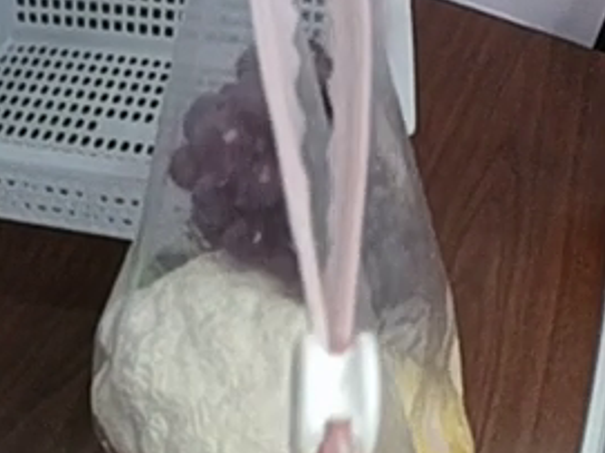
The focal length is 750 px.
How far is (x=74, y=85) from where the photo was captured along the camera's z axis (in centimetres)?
53.8

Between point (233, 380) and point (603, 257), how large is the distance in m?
0.343

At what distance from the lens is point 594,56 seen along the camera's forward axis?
655 millimetres

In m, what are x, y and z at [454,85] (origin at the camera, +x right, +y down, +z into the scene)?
(0.125, -0.113, 0.598)

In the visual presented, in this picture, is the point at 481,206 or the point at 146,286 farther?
the point at 481,206

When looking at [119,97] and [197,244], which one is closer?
[197,244]

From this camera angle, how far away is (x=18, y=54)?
0.558 metres

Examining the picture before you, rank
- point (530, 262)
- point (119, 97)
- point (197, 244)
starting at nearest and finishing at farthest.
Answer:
point (197, 244) < point (530, 262) < point (119, 97)

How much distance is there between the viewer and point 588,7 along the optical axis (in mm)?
703

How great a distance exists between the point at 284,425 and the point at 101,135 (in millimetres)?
330

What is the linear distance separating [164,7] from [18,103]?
0.135 metres

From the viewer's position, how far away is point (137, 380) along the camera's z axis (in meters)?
0.245

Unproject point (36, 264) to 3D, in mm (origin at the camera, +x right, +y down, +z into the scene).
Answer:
(-161, 24, 437)

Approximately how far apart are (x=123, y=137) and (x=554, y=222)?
0.308 meters

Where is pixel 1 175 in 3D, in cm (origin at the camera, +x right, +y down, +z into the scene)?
(-16.3, -2.7, 38.4)

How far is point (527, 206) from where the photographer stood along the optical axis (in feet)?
1.694

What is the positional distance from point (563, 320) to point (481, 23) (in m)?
0.322

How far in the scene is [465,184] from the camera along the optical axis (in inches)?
20.66

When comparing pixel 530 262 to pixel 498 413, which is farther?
pixel 530 262

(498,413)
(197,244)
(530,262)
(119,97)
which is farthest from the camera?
(119,97)

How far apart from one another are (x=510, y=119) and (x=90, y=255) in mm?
338

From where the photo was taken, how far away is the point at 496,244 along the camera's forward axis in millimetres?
491

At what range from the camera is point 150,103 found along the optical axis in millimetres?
534
